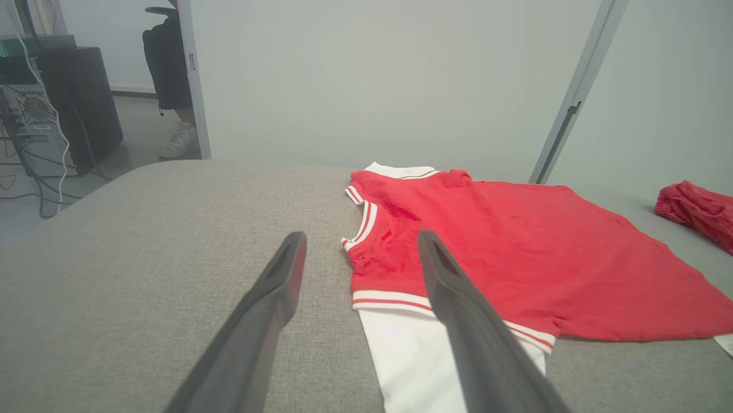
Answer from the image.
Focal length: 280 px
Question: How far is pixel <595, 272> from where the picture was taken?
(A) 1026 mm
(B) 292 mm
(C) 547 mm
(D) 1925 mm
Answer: (B)

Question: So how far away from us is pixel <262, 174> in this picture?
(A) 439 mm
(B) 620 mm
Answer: (A)

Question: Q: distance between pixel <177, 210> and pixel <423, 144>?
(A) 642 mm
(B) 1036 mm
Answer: (A)

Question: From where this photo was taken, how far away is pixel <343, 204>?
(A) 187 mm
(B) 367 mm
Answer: (B)

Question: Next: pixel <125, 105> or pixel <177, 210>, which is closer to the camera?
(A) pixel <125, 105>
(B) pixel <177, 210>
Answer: (B)

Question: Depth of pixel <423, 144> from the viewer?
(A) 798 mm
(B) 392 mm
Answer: (A)

